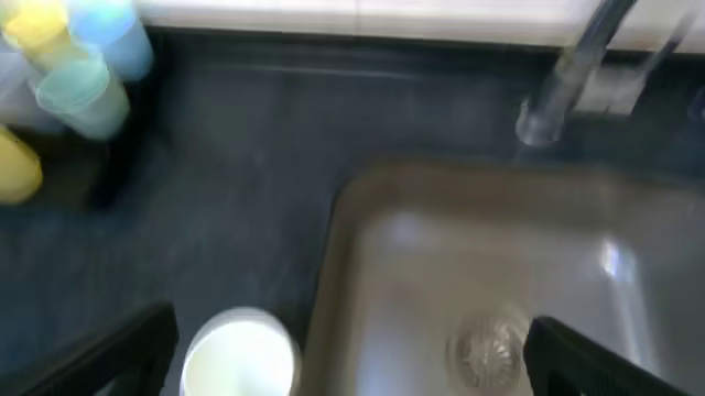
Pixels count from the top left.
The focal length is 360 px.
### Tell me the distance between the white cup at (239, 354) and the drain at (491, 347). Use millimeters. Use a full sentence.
The actual distance between the white cup at (239, 354) and the drain at (491, 347) is close to 227 millimeters.

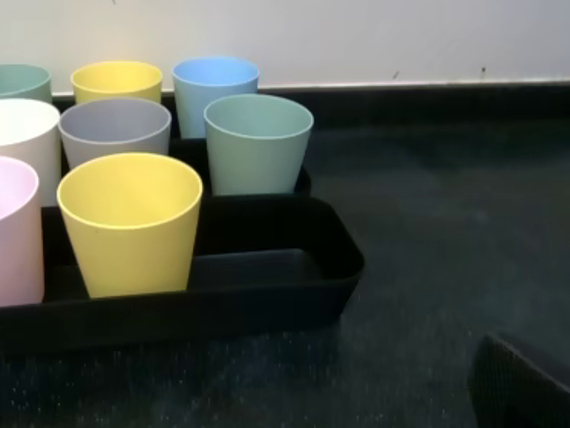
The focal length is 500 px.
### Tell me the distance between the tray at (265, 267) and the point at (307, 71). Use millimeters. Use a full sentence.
The actual distance between the tray at (265, 267) and the point at (307, 71) is close to 245 millimeters.

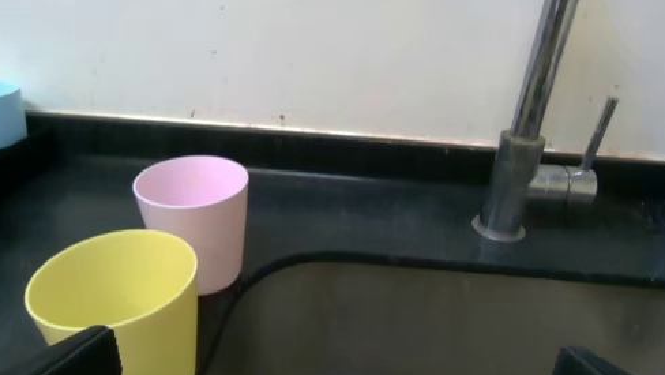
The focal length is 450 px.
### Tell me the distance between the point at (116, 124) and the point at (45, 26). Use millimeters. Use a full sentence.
The actual distance between the point at (116, 124) and the point at (45, 26) is close to 119 millimeters.

